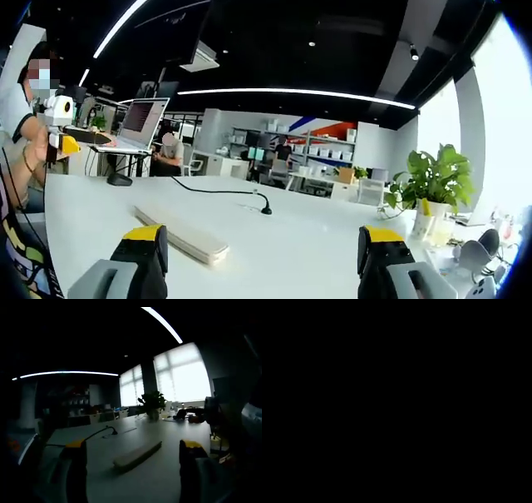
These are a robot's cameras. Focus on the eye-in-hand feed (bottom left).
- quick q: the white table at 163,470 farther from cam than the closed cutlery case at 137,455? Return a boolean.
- false
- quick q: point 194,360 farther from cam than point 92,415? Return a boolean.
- false
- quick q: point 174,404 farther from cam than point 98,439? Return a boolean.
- true
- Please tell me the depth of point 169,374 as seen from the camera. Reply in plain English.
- Judging by eye, point 169,374 is 2.49m from the camera.
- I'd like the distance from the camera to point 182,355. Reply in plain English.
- Looking through the camera, point 182,355 is about 2.02m away.
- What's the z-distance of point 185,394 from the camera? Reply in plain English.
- In camera coordinates, point 185,394 has a depth of 2.18m.
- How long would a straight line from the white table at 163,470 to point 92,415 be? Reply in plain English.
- Taking depth into account, the white table at 163,470 and point 92,415 are 2.86m apart.
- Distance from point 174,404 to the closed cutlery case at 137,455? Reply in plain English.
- The distance separating the closed cutlery case at 137,455 and point 174,404 is roughly 2.51m.
